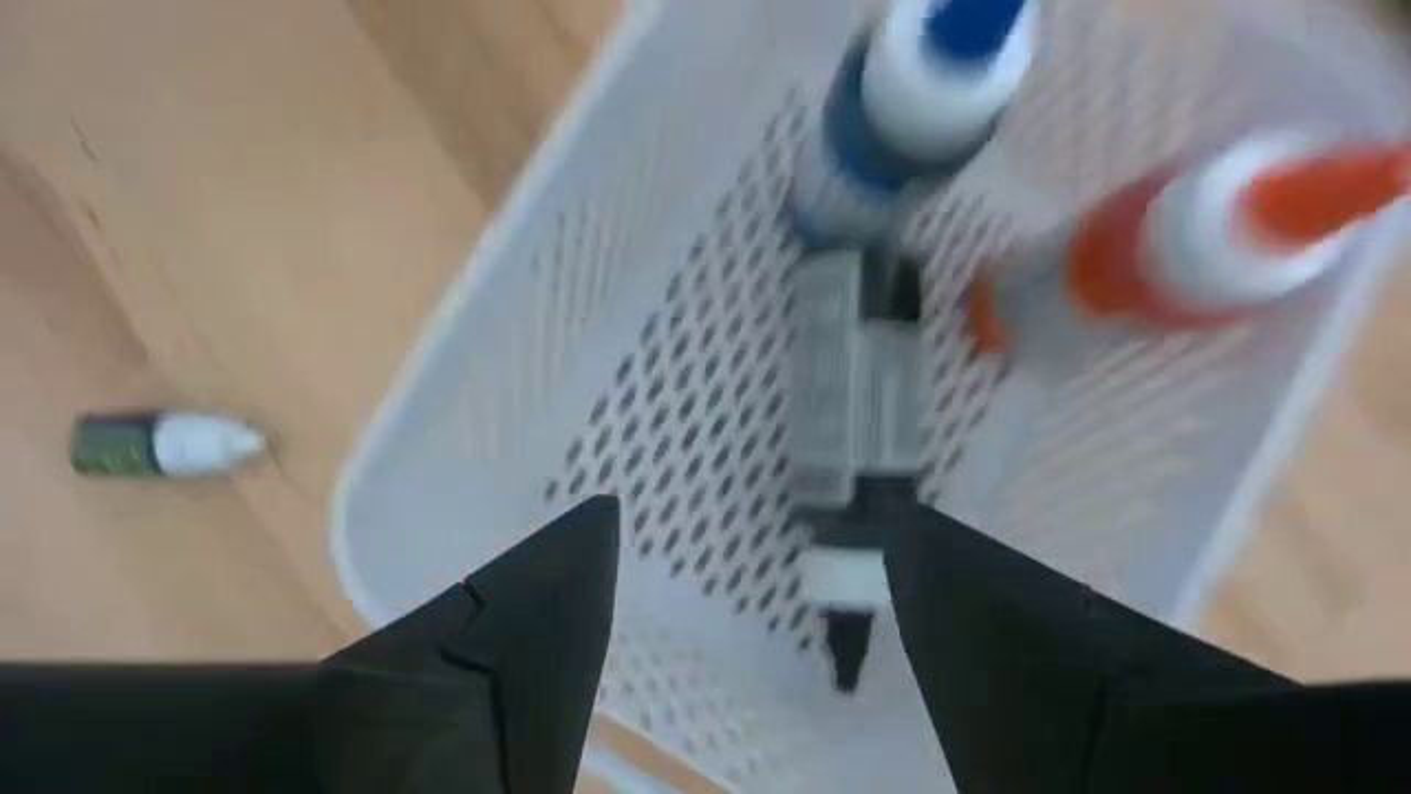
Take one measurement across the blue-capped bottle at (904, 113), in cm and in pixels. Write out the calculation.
Physical span ≈ 3.2 cm
Edge pixels: (837, 75), (973, 153)
Apparent span = sqrt((973 - 837)^2 + (153 - 75)^2) = 157 px
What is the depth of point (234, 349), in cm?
21.8
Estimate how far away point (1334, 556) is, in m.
0.22
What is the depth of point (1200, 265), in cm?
12.9
